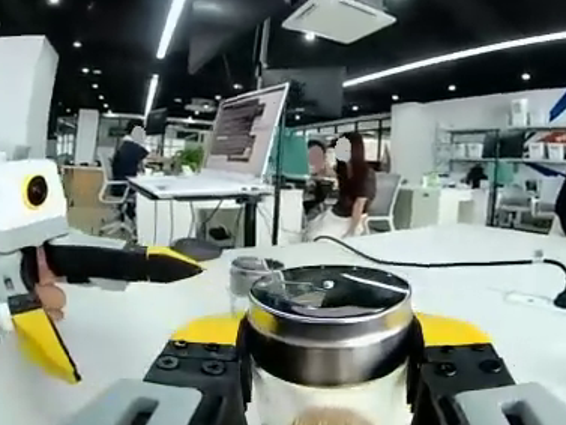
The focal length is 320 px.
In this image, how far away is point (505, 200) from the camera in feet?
11.832

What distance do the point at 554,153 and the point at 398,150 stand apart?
285.3 centimetres

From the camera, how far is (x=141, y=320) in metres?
0.309

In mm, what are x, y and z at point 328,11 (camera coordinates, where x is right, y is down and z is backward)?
(394, -1988, -2663)

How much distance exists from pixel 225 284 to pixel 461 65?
5396 millimetres

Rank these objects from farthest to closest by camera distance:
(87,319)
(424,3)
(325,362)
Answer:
(424,3), (87,319), (325,362)

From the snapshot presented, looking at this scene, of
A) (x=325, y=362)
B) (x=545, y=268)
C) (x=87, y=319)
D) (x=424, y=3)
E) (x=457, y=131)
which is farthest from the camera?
(x=457, y=131)

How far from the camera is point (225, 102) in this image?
0.931m

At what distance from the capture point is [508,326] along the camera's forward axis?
0.898 ft

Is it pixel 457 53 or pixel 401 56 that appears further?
pixel 401 56

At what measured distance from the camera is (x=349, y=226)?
7.285 feet

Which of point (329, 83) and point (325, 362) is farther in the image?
point (329, 83)

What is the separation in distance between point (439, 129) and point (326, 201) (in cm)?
382.8

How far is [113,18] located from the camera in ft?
11.301

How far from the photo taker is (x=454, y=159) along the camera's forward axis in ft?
16.474

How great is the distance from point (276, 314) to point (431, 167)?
585.2 cm

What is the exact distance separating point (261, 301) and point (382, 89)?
597.2 cm

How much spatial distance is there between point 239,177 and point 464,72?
537.2 cm

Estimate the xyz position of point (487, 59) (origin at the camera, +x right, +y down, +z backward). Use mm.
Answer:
(3162, -2362, -3772)

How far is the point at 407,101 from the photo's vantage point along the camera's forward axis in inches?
217.41

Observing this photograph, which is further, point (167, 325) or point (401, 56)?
point (401, 56)

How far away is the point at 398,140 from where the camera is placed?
5.474 metres

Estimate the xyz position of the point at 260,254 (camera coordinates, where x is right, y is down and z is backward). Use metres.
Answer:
(-0.045, 0.082, -0.615)
